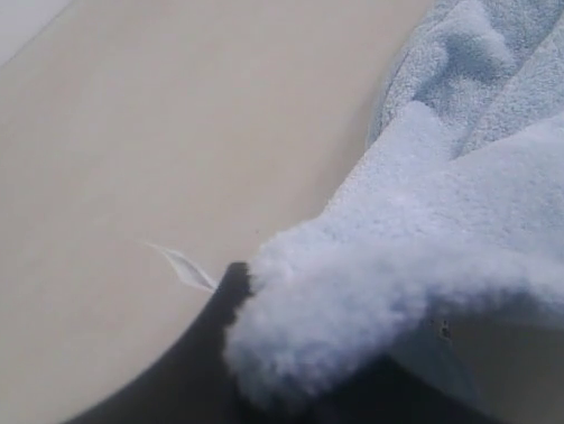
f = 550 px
Straight-line distance, point (221, 156) to the small white tag seen at (184, 263): 90 millimetres.
In camera coordinates, point (221, 156) has a depth of 443 millimetres.
The camera sees point (230, 112) at a depth of 457 millimetres.
Looking through the camera, the small white tag seen at (184, 263) is about 420 millimetres away.
Straight-line distance, point (53, 360) to point (131, 65): 270 millimetres.
Measured point to point, point (229, 260) and point (230, 112) are 129 millimetres apart.
Between point (131, 65) and point (53, 360), the greater distance from the camera belongs to point (131, 65).
